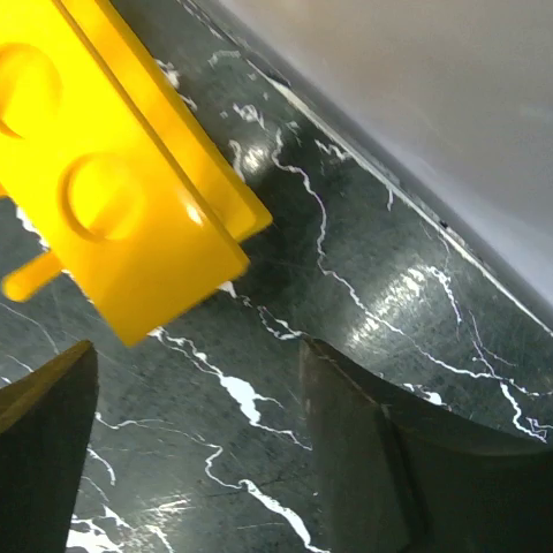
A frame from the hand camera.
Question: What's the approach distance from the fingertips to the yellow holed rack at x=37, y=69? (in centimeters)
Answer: It's 3.2cm.

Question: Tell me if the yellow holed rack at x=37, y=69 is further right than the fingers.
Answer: No

